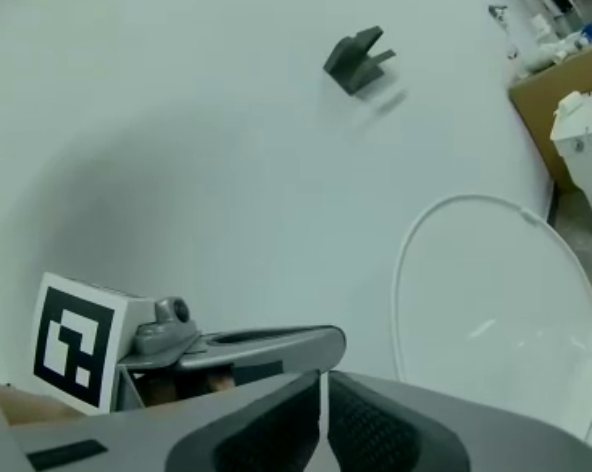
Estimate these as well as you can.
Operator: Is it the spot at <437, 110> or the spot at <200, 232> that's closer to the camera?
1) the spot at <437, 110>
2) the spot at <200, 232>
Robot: 2
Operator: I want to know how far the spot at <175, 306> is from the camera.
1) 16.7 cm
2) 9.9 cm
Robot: 1
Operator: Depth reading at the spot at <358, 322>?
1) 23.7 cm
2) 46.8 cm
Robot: 2
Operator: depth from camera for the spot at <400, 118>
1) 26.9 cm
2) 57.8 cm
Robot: 2
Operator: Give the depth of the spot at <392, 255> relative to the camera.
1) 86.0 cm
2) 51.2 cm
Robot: 2
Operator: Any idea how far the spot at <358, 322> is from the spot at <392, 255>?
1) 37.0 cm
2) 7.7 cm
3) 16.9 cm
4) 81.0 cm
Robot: 3
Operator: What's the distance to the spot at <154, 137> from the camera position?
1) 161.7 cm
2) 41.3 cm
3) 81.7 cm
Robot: 2
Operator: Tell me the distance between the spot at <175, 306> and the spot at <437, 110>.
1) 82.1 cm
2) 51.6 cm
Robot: 1
